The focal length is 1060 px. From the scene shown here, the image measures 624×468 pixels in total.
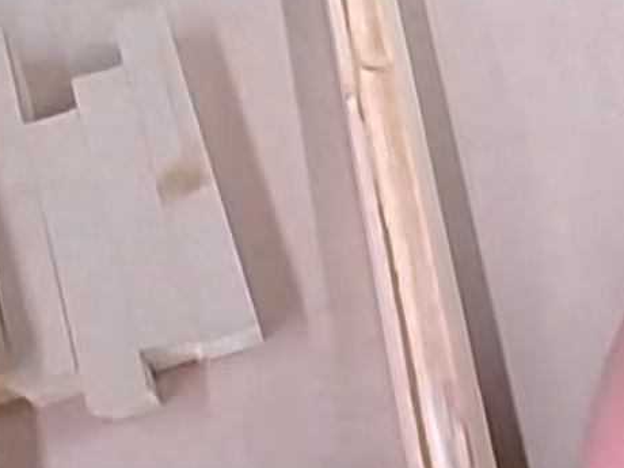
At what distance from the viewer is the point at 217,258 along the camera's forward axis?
545 mm

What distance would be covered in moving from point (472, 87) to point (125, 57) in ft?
0.65

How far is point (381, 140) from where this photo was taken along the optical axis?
0.57 metres

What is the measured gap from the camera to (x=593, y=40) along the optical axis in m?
0.63

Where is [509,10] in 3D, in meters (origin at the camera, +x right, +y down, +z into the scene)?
(0.118, -0.134, 0.626)

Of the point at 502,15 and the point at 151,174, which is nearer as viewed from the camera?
the point at 151,174

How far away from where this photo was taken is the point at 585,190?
58.5cm

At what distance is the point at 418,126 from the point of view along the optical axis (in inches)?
22.88

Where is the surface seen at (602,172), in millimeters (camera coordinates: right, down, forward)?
(163, -34, 589)

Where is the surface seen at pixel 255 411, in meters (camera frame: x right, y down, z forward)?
(-0.029, 0.092, 0.555)

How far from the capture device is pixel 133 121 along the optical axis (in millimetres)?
572

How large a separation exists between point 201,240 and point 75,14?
193 mm

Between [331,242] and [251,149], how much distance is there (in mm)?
75

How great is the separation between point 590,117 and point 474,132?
7.3 centimetres

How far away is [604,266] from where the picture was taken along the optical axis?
0.57 metres

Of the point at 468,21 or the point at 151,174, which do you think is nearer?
the point at 151,174

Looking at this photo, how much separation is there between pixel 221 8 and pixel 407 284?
22.5cm

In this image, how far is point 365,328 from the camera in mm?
570

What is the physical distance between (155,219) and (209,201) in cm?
3.0

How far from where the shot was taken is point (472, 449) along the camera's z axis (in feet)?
1.68
